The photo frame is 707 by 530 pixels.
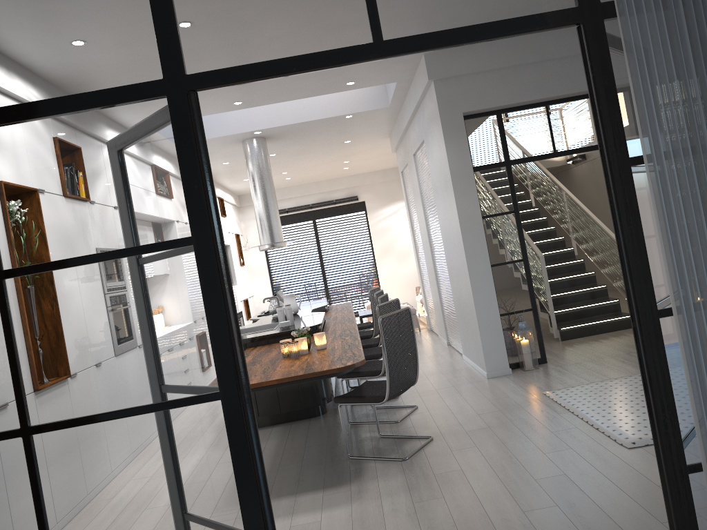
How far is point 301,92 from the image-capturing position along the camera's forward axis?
22.2 feet

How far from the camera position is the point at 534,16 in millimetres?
2025

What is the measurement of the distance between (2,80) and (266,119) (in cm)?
630

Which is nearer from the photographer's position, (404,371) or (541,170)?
(404,371)

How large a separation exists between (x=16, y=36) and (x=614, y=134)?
1992 millimetres

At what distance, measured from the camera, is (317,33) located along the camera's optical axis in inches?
79.5

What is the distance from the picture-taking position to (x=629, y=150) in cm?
204

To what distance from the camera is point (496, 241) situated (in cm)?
641

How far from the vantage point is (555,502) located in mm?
3221

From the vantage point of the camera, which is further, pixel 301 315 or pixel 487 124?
pixel 301 315

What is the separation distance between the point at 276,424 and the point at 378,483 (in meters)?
2.15

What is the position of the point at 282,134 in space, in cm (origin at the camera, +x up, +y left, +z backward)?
(163, 102, -874)

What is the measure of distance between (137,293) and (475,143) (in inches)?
197

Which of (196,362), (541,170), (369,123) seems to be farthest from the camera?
(541,170)

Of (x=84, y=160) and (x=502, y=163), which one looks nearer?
(x=84, y=160)

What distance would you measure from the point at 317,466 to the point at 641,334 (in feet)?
9.97

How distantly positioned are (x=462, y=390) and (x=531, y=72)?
3.28 m

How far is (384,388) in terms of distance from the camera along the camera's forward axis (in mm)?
4603

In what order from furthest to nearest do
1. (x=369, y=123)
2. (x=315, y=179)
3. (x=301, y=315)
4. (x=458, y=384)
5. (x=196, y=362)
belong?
(x=315, y=179) → (x=369, y=123) → (x=301, y=315) → (x=458, y=384) → (x=196, y=362)

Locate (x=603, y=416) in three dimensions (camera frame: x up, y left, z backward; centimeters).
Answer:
(-119, -178, -436)

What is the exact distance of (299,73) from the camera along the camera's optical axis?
2.02 m

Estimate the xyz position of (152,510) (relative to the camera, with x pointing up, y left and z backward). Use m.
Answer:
(-0.85, 0.65, -1.99)

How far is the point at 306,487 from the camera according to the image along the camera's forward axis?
409 centimetres
